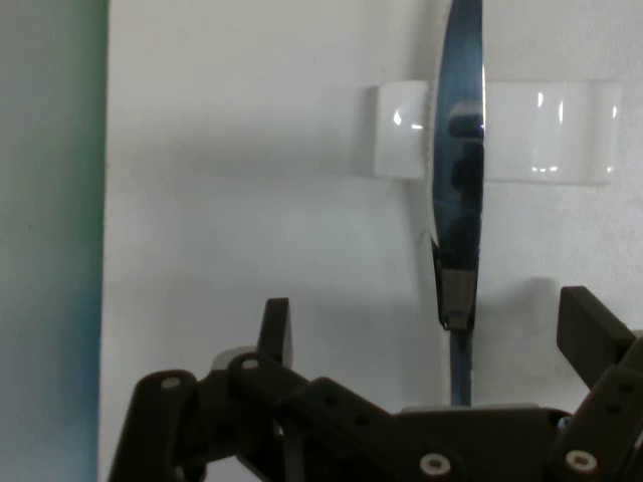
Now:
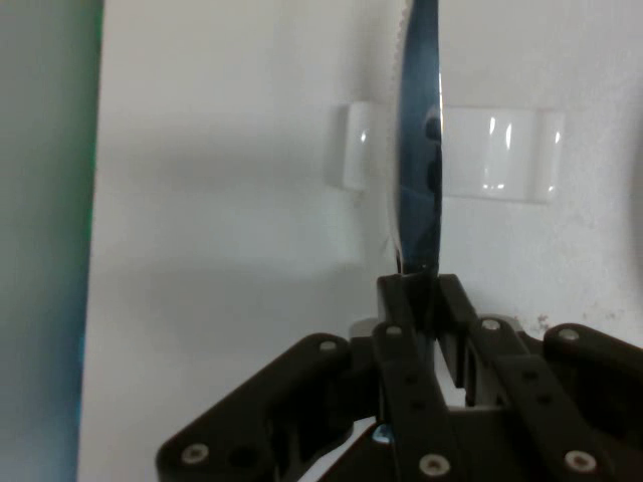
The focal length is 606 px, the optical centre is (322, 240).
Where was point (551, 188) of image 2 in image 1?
[609, 169]
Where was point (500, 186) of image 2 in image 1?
[553, 168]
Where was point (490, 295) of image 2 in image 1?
[541, 288]
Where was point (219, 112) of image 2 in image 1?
[240, 101]
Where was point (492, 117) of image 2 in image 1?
[541, 92]
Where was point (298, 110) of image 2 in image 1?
[325, 95]
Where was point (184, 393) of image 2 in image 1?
hidden
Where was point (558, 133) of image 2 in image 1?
[614, 107]
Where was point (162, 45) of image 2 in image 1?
[176, 31]
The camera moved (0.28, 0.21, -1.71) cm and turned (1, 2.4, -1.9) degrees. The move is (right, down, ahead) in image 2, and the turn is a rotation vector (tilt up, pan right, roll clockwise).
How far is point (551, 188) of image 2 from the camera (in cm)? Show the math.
Same point in image 1: (609, 169)
Lens distortion: small
Without the rotation = (609, 169) rotated by (-1, -2.4, 1.9) degrees = (580, 190)
Disparity in x = 580 − 551 = 29 px
Pixels from centre = 580 − 322 = 258 px
Depth = (focal length × move right − pixels from centre × move ahead) ÷ disparity = (606 × 0.28 − 258 × (-1.71)) ÷ 29 = (169.68 − (-441.18)) ÷ 29 = 610.86 ÷ 29 = 21.1 cm
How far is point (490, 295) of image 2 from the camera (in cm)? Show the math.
Same point in image 1: (541, 288)
Lens distortion: small
Without the rotation = (541, 288) rotated by (-1, -2.4, 1.9) degrees = (511, 305)
Disparity in x = 511 − 490 = 21 px
Pixels from centre = 511 − 322 = 189 px
Depth = (focal length × move right − pixels from centre × move ahead) ÷ disparity = (606 × 0.28 − 189 × (-1.71)) ÷ 21 = (169.68 − (-323.19)) ÷ 21 = 492.87 ÷ 21 = 23.5 cm
